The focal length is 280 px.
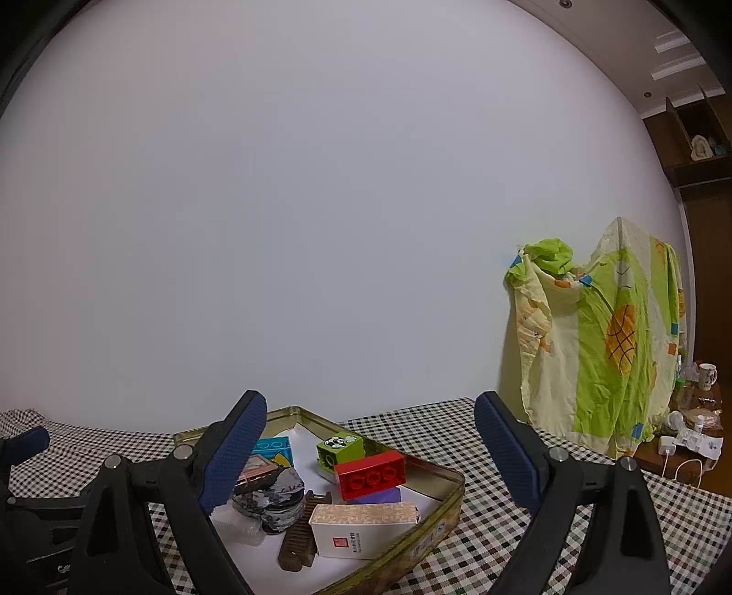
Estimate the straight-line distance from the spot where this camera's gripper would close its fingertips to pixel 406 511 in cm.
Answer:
11.2

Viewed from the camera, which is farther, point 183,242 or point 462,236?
point 462,236

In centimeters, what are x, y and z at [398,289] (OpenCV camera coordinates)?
(5.0, -4.2, 48.1)

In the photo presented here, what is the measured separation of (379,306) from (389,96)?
436mm

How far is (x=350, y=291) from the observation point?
0.46 m

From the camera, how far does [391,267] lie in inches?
18.70

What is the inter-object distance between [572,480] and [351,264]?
0.43m

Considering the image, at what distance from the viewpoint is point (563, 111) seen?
0.63 meters

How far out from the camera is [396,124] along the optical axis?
46.0 cm

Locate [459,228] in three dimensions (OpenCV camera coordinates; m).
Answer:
(0.174, -0.168, 0.511)

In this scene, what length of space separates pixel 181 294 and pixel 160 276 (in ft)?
0.17

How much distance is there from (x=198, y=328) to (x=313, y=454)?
26.2cm

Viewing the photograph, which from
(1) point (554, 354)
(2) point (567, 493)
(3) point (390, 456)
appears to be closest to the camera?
(2) point (567, 493)

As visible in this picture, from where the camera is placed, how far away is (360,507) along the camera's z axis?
0.17m

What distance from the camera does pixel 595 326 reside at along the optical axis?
1.535ft

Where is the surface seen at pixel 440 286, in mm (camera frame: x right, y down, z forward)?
(131, -52, 504)

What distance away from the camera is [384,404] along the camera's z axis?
480mm

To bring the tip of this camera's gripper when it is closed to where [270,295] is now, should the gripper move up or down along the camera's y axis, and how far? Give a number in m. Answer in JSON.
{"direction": "up", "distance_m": 0.065}

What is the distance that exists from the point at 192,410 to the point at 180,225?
12.05 inches

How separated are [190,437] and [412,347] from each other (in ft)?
1.26

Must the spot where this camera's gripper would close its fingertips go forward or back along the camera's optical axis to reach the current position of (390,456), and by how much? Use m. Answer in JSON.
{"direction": "forward", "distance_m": 0.107}

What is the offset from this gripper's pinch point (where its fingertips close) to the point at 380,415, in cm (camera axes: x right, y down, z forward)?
(1.8, 13.9, 33.7)

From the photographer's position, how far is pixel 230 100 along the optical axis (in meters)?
0.36

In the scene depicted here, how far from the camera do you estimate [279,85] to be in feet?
1.27

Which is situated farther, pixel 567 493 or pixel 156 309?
pixel 156 309

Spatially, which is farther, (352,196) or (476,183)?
(476,183)

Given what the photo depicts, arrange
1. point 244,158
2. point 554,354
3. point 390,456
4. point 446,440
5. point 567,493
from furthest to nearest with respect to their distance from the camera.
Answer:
point 554,354, point 244,158, point 446,440, point 390,456, point 567,493
